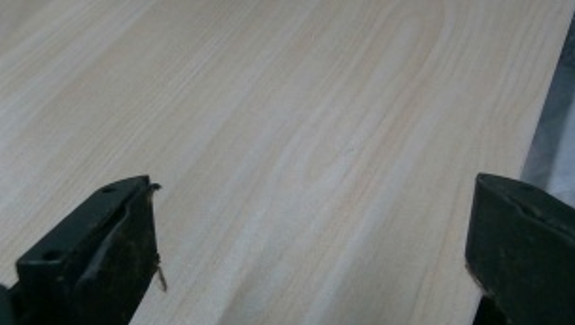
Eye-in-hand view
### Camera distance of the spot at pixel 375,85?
Around 17.3 centimeters

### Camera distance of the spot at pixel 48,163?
Around 16.5 centimeters

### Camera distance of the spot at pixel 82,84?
Around 18.8 centimeters

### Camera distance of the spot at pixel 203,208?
Around 14.8 centimeters

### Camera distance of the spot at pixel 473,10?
Around 19.4 centimeters

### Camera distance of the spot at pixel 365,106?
Around 16.8 centimeters

